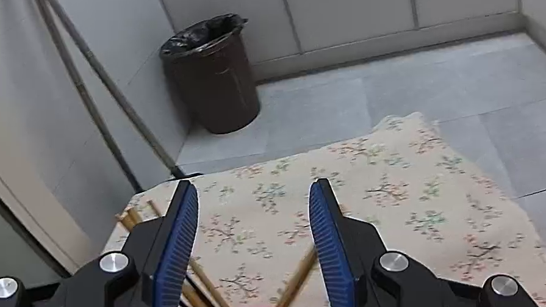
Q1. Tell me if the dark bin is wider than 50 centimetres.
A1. nope

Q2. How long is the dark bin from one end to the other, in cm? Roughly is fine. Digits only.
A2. 36

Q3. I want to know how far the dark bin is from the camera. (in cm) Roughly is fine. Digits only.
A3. 104

